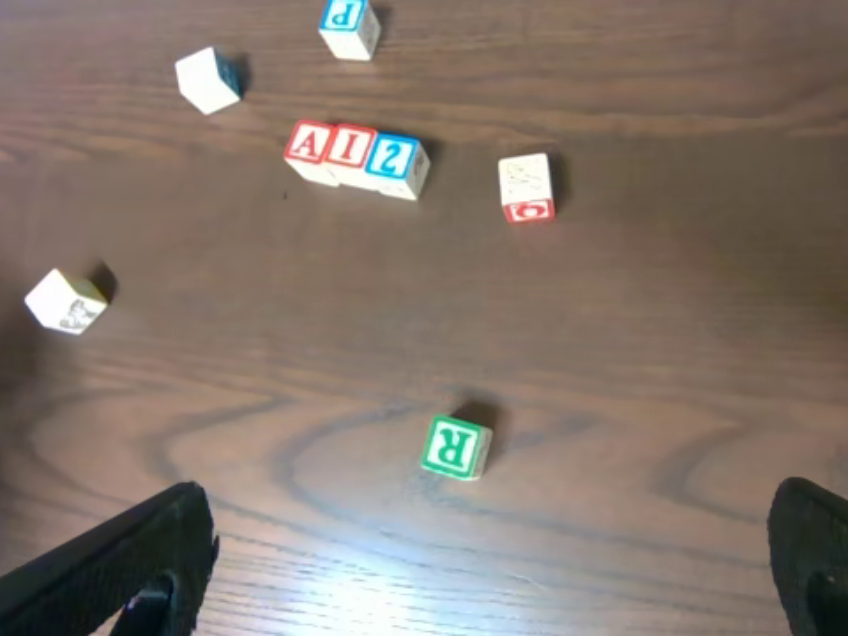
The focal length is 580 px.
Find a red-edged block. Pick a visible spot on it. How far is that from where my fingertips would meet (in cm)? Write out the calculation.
Where the fingertips would meet: at (480, 526), depth ≈ 9.5 cm
Red-edged block: at (527, 186), depth ≈ 34.3 cm
Ahead = object depth − fingertip depth = 34.3 − 9.5 = 24.8 cm
Right of the fingertips ≈ 2.7 cm
Down from the fingertips ≈ -11.2 cm
Total distance = √(ahead² + right² + down²) = √(24.8² + 2.7² + (-11.2)²) = 27.3 cm
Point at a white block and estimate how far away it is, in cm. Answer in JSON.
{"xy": [207, 80], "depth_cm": 41.2}
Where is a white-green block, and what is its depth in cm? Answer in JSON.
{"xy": [68, 302], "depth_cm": 38.8}
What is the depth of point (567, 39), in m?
0.397
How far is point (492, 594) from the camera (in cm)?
31.8
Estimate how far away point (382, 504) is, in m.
0.343
